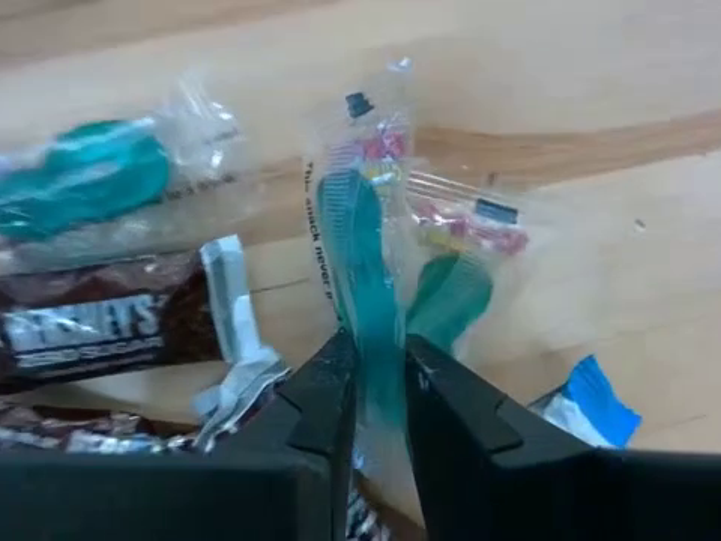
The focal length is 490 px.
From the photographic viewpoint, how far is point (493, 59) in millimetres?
133

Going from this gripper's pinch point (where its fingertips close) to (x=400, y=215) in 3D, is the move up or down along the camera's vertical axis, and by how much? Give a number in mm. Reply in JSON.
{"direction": "up", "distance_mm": 34}

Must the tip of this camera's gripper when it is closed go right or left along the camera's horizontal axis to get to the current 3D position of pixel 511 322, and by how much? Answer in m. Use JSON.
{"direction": "right", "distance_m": 0.036}

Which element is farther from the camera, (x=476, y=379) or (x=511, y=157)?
(x=511, y=157)

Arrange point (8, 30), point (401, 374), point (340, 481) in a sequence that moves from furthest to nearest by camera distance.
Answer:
point (8, 30)
point (401, 374)
point (340, 481)

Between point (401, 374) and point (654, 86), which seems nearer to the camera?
point (401, 374)

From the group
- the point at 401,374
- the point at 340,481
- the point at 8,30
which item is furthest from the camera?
the point at 8,30

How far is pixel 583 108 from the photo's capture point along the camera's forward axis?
0.135 metres

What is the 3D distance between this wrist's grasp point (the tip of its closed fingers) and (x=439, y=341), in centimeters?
1.8

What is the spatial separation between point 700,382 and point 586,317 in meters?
0.038

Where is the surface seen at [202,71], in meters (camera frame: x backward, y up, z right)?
(-0.127, 0.053, -0.042)

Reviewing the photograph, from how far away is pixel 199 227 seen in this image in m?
0.127

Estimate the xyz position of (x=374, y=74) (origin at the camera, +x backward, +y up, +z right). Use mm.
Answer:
(-130, 52, 4)

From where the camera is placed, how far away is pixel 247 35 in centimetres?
12.7

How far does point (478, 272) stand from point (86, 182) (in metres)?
0.100

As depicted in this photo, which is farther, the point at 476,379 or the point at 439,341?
the point at 439,341

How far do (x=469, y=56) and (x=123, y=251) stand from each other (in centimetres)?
10.4

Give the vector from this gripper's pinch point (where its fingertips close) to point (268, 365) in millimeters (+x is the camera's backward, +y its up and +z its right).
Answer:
(-14, -4, -28)

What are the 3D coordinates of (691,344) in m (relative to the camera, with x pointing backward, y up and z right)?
(-0.139, -0.021, 0.092)

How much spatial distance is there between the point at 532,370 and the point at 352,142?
0.079 m

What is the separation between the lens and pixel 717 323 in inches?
5.50

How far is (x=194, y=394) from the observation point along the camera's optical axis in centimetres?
12.5

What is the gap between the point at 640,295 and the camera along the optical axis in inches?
5.42

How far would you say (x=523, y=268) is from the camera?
5.31 inches

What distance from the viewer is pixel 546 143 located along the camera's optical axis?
0.134 meters

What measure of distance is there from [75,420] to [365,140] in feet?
0.337

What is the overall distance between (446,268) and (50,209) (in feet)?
0.321
